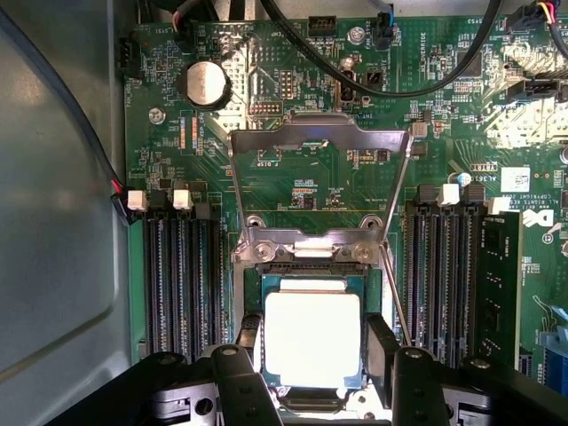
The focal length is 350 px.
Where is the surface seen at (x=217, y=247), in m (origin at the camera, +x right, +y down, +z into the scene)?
(-0.031, 0.014, 0.166)

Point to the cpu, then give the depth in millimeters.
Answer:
[312,337], 152 millimeters

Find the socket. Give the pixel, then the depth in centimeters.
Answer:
(311, 251), 16.1 centimeters

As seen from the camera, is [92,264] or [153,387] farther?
[92,264]

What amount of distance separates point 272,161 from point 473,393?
11.8 cm

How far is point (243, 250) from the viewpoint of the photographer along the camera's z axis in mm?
164

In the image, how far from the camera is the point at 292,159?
165mm

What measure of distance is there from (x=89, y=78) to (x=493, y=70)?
177 millimetres

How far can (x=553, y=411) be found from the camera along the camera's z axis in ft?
0.241

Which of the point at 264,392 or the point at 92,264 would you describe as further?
the point at 92,264

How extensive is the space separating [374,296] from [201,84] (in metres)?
0.127

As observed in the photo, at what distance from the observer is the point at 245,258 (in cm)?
16.4

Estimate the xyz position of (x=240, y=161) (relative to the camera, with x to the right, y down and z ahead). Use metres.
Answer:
(-0.020, -0.026, 0.166)

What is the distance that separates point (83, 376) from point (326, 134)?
134 millimetres

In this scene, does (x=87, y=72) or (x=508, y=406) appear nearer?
(x=508, y=406)

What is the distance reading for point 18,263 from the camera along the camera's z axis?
107mm

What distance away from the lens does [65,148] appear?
5.04 inches

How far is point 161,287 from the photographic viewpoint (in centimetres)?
16.8

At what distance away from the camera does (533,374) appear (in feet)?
0.543
